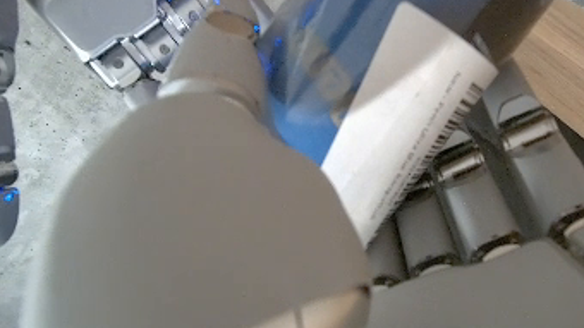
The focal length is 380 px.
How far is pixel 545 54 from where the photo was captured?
384 millimetres

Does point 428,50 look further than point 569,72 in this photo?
No

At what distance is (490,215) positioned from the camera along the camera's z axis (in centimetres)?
9.0

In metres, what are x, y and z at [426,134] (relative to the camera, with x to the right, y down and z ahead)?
(0.033, -0.007, 0.089)

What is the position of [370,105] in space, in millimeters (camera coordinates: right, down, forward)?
(19, -13, 90)

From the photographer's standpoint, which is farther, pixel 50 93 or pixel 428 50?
pixel 50 93

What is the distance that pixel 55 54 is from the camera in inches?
34.04

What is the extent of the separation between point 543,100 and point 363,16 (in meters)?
0.52

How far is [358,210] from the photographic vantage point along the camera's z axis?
0.10 metres

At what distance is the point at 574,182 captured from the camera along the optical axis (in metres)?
0.08

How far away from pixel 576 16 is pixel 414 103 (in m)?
0.31

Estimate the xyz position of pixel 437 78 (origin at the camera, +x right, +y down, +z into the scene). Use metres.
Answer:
(0.033, -0.018, 0.083)

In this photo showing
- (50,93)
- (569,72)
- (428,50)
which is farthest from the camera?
(50,93)

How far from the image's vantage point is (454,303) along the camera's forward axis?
2.41 inches

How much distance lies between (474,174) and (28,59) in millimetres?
947

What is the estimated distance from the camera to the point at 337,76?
0.09 m

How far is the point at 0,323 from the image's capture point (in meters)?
1.22

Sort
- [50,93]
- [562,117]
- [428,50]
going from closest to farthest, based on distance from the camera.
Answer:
[428,50], [562,117], [50,93]

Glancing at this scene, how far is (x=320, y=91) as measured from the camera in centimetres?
9.3

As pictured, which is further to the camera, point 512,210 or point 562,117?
point 562,117

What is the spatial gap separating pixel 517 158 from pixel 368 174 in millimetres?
39

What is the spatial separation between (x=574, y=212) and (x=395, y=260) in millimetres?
46
